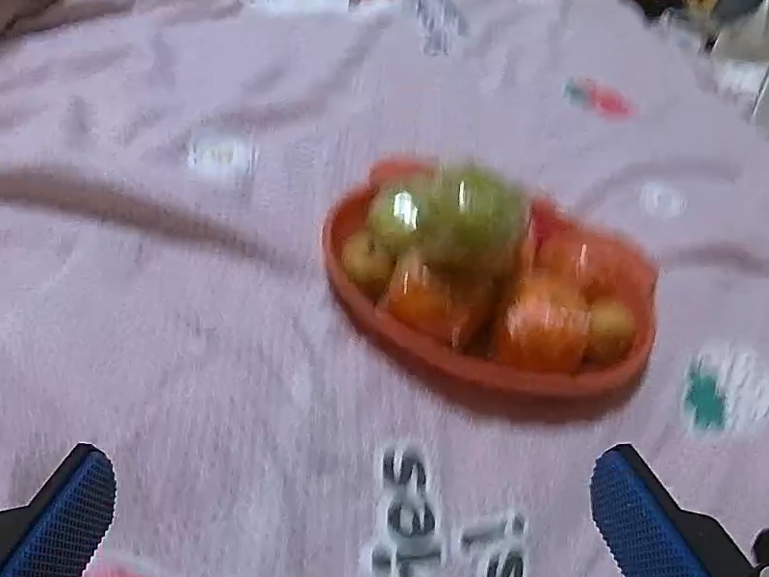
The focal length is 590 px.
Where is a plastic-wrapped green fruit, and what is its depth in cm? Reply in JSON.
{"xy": [475, 214], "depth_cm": 21.2}
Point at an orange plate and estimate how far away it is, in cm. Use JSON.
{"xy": [347, 214], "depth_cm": 26.4}
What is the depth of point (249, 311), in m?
0.231
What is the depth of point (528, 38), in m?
0.508
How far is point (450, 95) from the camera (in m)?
0.382
